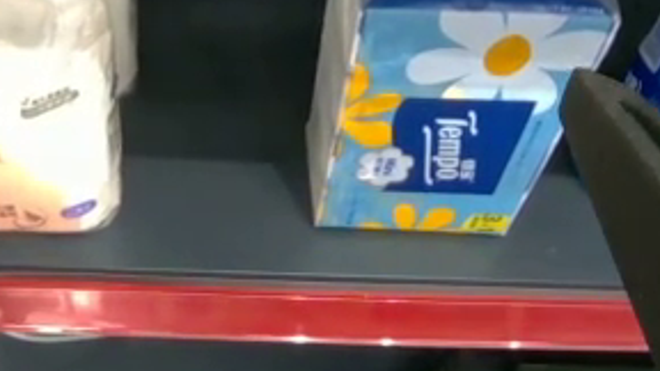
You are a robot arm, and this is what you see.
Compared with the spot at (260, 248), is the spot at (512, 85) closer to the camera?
yes
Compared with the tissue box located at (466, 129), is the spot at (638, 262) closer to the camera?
yes
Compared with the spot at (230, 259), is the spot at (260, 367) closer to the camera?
no
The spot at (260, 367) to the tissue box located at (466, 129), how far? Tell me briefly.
Close to 51.1 centimeters.
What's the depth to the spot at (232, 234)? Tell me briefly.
Maybe 51.4 centimeters.
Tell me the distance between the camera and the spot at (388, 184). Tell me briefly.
The depth is 48.4 centimeters.
